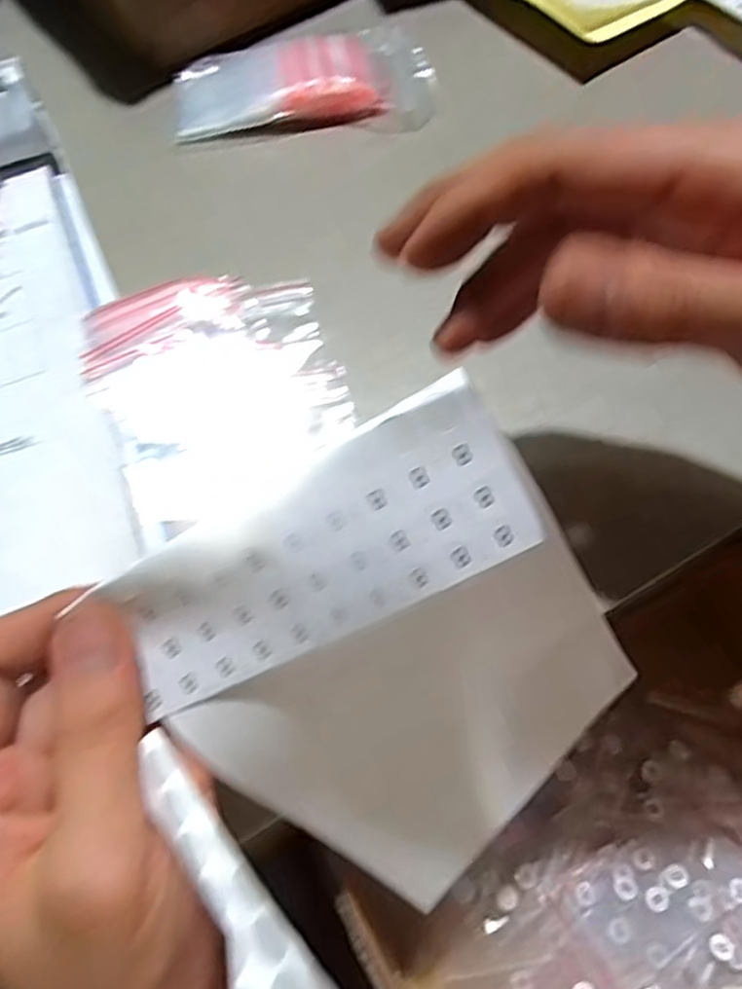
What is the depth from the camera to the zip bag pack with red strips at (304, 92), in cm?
39.8
